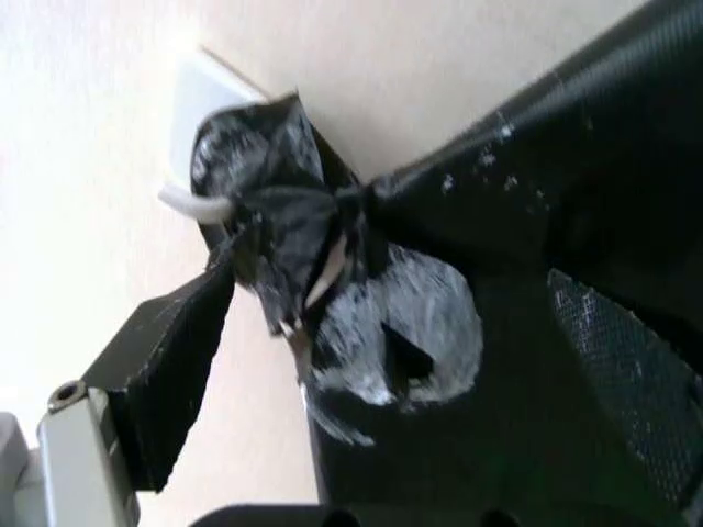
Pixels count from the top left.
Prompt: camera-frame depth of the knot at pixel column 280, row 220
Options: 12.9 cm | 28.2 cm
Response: 12.9 cm

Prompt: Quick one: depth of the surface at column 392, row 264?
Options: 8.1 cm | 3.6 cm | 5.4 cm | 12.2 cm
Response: 12.2 cm

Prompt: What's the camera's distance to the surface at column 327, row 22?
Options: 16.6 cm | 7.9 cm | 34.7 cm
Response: 16.6 cm

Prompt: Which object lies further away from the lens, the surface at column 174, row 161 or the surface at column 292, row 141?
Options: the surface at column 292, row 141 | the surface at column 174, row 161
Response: the surface at column 174, row 161

